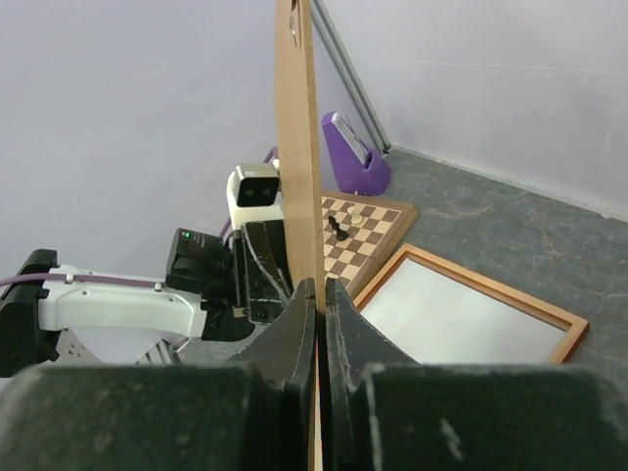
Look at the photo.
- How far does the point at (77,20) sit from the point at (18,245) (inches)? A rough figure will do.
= 16
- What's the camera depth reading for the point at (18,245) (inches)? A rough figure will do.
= 31
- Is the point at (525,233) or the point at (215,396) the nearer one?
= point at (215,396)
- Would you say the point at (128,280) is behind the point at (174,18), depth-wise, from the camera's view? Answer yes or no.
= no
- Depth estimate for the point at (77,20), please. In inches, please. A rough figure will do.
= 28
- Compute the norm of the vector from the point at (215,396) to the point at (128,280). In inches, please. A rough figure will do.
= 21
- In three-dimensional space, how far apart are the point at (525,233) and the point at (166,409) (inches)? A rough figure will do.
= 30
